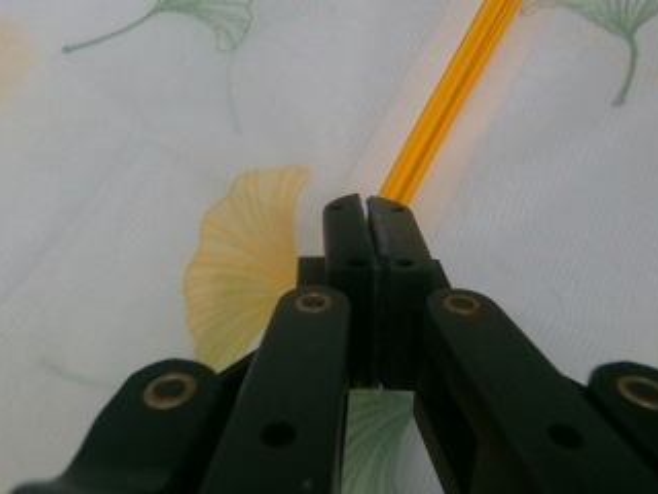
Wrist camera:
[request] What distance is the orange zipper strip at pixel (449,97) from the camera at?
[reply] I'd estimate 12.0 centimetres.
[request] Can you tell how far point (260,229) is from the camera?
[reply] Roughly 10.4 centimetres from the viewpoint.
[request] Point (632,50) closer than 30 centimetres to the lens? True or false?
[reply] True
[request] please estimate depth for point (519,128)
[reply] 11.7 centimetres or so.
